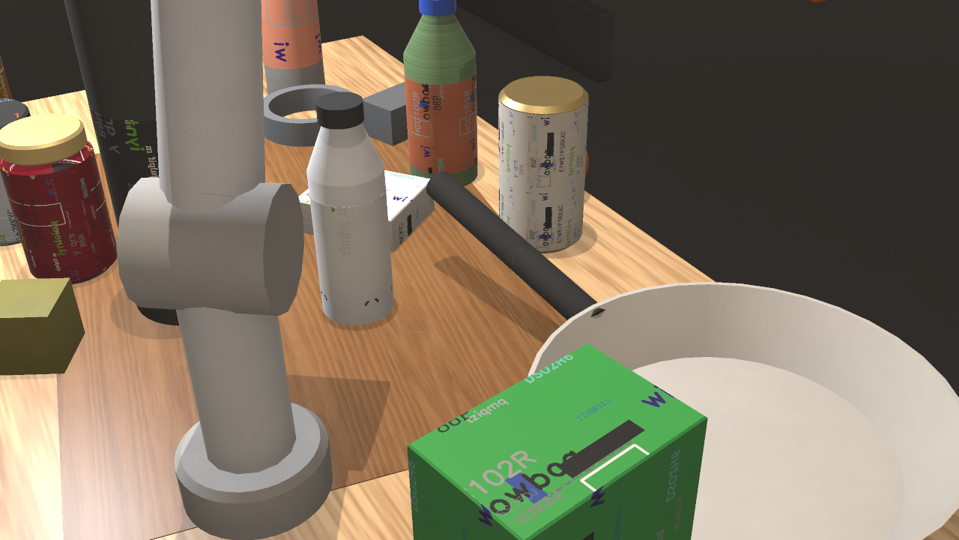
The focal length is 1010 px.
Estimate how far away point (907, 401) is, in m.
0.585
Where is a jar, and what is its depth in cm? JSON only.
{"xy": [57, 197], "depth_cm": 70.7}
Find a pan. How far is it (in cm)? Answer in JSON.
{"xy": [768, 394], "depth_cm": 62.5}
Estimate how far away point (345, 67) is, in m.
1.122
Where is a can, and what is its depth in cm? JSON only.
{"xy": [543, 160], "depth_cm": 73.1}
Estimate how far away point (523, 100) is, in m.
0.722
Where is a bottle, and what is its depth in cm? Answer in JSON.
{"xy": [349, 214], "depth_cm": 65.4}
